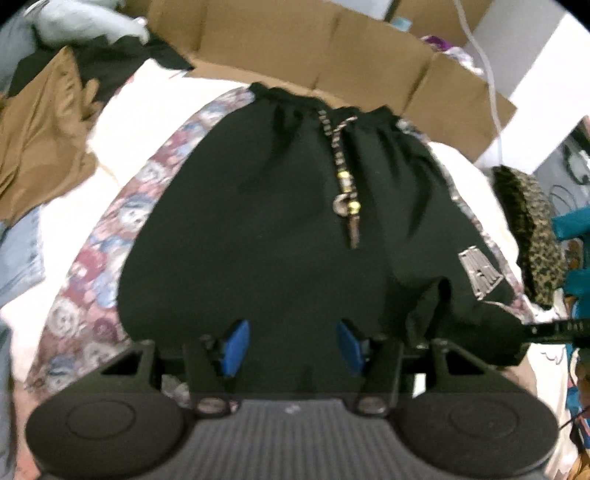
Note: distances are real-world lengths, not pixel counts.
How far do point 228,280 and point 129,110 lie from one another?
0.30 metres

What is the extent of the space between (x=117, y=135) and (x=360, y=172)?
343mm

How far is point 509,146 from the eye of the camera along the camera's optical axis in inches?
18.89

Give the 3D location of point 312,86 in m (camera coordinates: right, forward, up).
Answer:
(0.045, 0.524, 0.395)

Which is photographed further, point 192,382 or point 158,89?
point 158,89

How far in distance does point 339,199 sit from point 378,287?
0.12 meters

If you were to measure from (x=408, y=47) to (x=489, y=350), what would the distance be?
0.56m

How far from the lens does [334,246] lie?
293 mm

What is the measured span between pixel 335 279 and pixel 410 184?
0.753 feet

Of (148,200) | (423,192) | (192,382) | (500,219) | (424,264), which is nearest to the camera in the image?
(192,382)

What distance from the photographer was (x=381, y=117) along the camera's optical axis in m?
0.45

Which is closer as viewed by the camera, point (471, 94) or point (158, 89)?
point (158, 89)

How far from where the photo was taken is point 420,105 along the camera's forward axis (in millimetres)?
489

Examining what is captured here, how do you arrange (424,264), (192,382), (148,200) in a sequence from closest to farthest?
1. (192,382)
2. (148,200)
3. (424,264)

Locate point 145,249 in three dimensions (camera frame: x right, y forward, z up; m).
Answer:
(-0.143, 0.234, 0.010)

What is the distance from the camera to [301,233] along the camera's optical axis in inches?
11.34

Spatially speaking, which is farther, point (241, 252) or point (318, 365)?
point (241, 252)

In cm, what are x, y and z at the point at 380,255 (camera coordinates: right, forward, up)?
(10.1, 30.2, 0.5)

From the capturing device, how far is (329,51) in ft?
1.47

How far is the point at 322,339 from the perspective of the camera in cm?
24.1

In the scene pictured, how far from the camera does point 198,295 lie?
9.02 inches

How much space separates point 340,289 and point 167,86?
1.417ft

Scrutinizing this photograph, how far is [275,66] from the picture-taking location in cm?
49.9
